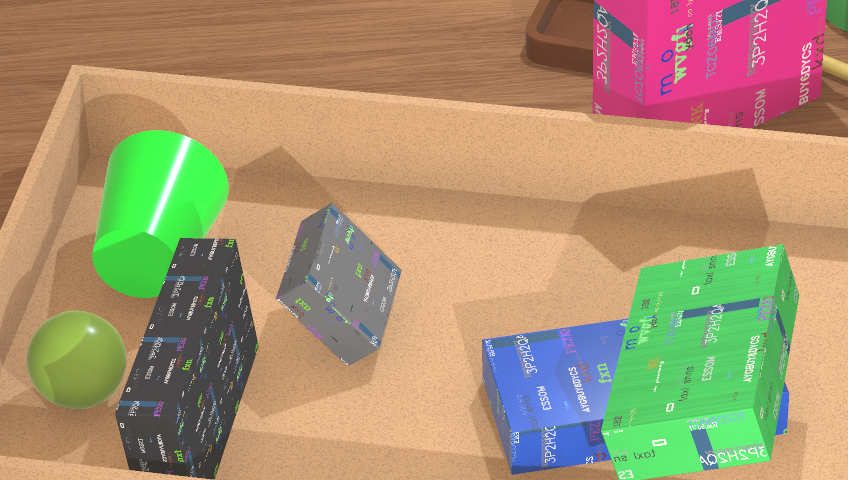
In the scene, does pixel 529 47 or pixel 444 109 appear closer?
pixel 444 109

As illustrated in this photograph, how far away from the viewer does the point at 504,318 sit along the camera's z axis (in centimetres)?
225.0

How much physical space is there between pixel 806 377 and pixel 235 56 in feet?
1.751

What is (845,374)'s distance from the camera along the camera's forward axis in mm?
2200

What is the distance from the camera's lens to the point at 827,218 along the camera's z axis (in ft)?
7.583

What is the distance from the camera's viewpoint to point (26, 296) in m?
2.267

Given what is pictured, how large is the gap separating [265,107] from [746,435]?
1.622 feet

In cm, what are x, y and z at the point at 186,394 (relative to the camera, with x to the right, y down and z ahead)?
(-14.6, 9.5, 207.0)

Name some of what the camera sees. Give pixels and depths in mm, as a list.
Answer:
- cup [154, 207]: 2232 mm

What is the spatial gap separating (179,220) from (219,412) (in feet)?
0.523

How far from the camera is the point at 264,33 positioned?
2.507m

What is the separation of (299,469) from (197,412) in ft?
0.290

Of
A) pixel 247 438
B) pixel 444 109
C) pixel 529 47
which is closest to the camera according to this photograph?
pixel 247 438

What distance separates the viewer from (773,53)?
2374 mm

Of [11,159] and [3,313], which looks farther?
[11,159]

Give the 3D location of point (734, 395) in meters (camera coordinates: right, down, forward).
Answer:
(0.186, 0.093, 2.015)

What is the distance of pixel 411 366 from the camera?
7.270ft

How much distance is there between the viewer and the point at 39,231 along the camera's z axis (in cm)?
228.3
